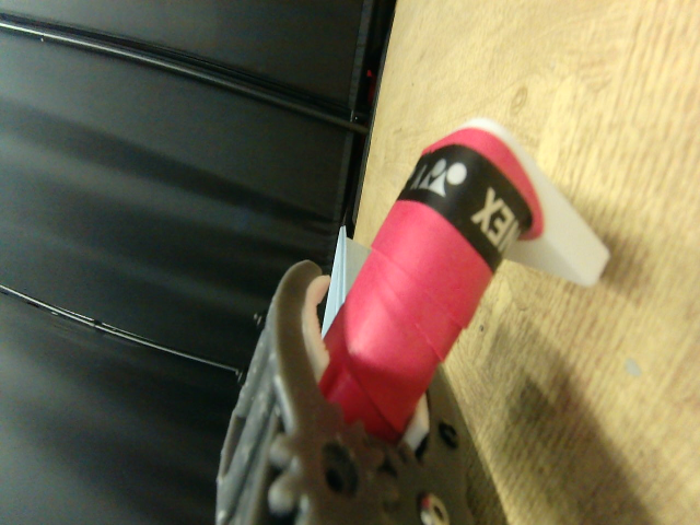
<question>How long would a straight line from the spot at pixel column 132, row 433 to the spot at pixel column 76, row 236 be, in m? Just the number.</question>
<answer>0.39</answer>
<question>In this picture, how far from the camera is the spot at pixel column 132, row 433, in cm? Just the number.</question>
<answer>61</answer>
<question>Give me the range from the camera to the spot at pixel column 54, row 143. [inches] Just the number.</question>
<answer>24</answer>
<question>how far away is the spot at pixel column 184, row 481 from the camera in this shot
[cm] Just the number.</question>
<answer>60</answer>
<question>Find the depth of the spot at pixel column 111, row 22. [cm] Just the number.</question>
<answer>56</answer>
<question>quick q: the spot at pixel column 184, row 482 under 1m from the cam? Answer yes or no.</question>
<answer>Yes.</answer>
